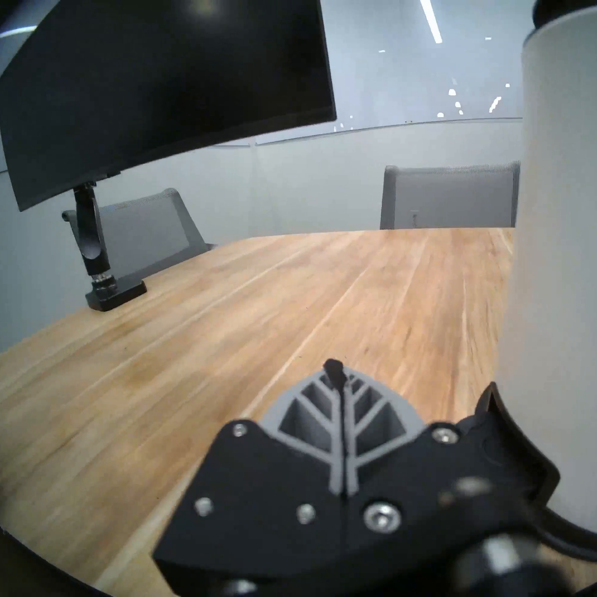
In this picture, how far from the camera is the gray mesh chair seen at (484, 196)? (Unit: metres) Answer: 0.876
